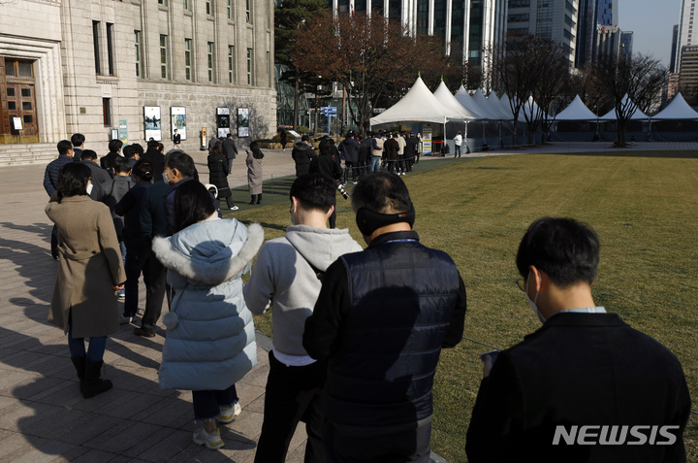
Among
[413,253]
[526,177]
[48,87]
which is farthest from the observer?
[48,87]

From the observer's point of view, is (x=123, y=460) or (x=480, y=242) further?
(x=480, y=242)

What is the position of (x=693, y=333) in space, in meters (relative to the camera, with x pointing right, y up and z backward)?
(3.65, -1.08, -6.26)

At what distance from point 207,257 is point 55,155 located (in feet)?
99.8

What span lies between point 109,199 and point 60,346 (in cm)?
279

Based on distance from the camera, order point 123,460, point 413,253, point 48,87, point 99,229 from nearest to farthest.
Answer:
point 413,253, point 123,460, point 99,229, point 48,87

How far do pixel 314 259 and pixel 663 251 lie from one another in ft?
30.1

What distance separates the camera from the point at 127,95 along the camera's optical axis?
34469mm

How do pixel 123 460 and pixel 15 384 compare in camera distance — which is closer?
pixel 123 460

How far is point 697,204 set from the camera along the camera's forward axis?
15852 millimetres

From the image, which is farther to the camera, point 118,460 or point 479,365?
point 479,365

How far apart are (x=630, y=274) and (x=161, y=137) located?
36644 mm

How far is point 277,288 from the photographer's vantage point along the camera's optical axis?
10.0 feet

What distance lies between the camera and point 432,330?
2.46 meters

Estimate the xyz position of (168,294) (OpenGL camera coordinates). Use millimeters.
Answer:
(-1853, -646, -6059)

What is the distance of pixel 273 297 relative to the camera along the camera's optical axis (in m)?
3.13

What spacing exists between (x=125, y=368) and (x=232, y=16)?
4568 centimetres

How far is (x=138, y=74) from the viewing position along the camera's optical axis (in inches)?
1542

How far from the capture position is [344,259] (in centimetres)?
234

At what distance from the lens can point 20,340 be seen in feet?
20.5

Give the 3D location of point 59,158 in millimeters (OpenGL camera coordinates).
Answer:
(-4475, 1124, -9141)

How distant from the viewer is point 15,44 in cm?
2859

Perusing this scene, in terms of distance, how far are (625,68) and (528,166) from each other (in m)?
30.0
